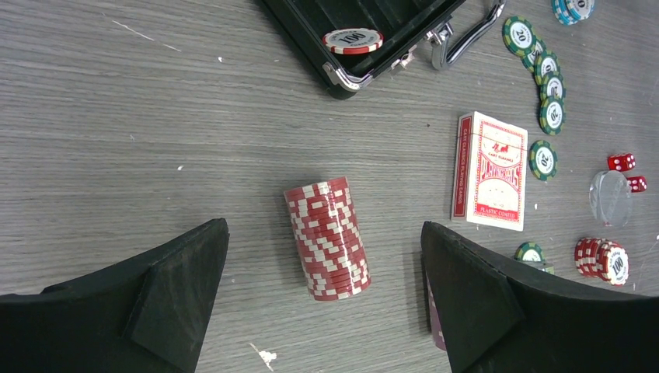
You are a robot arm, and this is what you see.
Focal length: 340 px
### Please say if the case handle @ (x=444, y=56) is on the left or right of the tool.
Right

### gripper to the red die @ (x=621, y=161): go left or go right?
Right

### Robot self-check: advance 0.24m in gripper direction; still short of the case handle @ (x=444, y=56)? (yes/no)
No

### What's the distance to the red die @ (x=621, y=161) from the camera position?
0.368m

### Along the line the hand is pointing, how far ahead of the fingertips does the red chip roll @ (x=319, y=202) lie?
0.034m

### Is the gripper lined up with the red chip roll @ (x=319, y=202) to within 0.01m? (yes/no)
No

